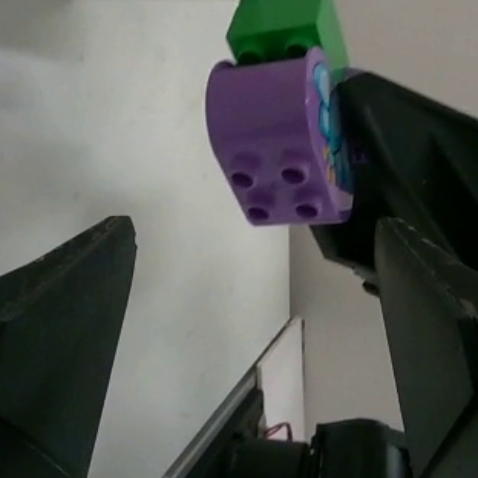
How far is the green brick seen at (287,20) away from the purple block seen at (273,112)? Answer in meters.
approximately 0.035m
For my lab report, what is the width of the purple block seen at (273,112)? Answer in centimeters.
approximately 4.2cm
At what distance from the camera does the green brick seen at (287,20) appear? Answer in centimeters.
approximately 18.9cm
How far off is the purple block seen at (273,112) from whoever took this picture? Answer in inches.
approximately 6.8in
